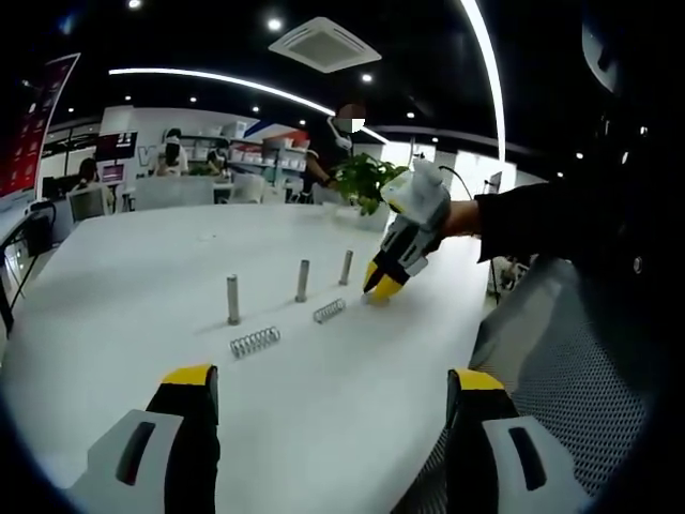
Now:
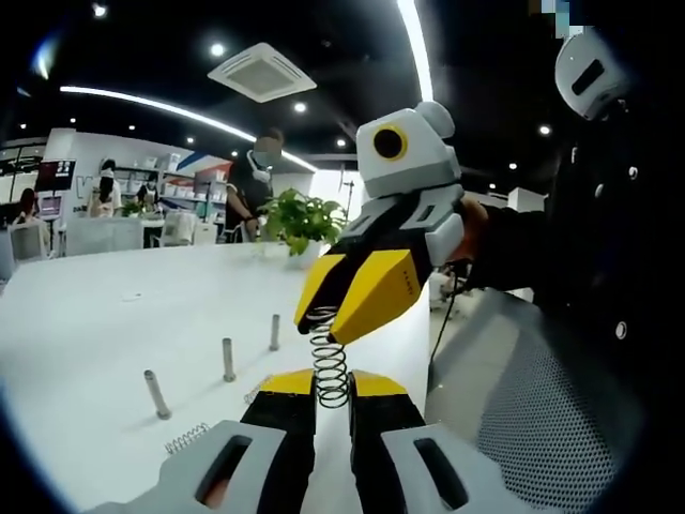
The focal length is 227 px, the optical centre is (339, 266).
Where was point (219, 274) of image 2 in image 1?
[292, 226]
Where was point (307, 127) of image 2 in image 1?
[375, 98]
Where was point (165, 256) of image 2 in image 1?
[236, 210]
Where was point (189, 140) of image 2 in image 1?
[255, 110]
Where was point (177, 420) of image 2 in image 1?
[245, 326]
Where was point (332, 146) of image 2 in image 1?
[402, 118]
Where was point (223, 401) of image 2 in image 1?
[292, 315]
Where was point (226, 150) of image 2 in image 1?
[294, 119]
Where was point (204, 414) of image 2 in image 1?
[273, 324]
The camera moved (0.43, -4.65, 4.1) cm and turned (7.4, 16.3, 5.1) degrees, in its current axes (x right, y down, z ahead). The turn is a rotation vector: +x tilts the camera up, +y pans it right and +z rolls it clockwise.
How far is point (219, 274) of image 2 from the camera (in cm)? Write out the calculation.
Same point in image 1: (292, 226)
Lens distortion: too large to triangulate
Depth by eye ≈ 66.5 cm
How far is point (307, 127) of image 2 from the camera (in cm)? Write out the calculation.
Same point in image 1: (375, 98)
Lens distortion: too large to triangulate
Depth by eye ≈ 381.7 cm
